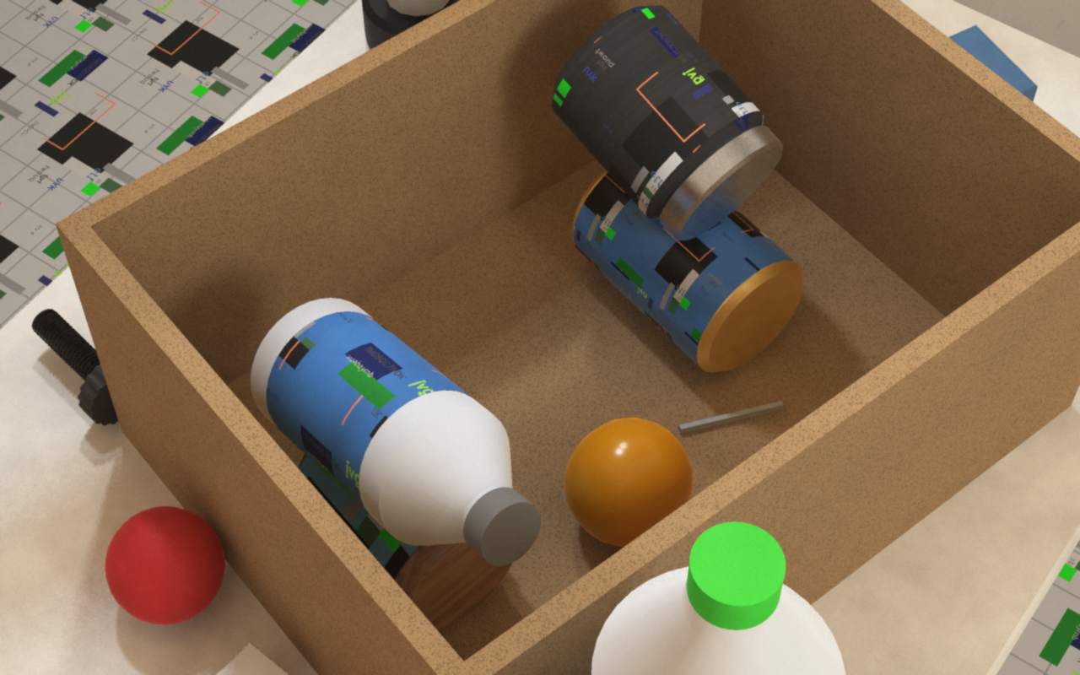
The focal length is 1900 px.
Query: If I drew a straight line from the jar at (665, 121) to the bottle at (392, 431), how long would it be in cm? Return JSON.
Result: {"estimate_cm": 22.5}
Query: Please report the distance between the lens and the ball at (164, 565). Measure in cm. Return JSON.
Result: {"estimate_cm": 88.7}
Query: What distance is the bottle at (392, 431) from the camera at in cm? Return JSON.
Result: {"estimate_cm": 79.5}
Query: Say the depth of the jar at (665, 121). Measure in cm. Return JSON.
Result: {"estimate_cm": 91.7}
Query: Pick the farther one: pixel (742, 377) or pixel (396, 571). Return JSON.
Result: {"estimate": "pixel (742, 377)"}
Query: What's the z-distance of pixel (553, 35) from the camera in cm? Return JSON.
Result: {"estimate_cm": 99.4}
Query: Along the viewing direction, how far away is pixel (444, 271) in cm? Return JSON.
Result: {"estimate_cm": 105.4}
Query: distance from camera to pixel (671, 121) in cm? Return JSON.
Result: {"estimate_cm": 91.7}
